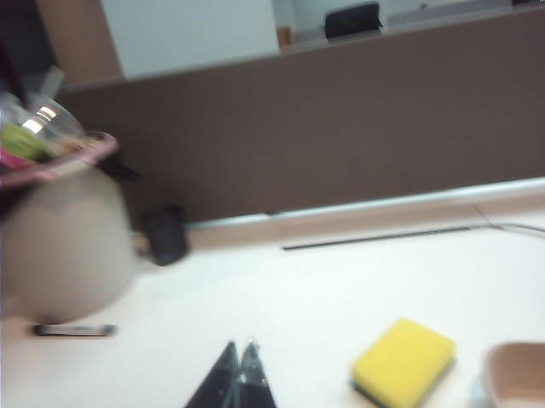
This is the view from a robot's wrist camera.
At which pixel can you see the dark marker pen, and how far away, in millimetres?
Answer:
(76, 330), 598mm
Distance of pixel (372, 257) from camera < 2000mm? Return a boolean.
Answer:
True
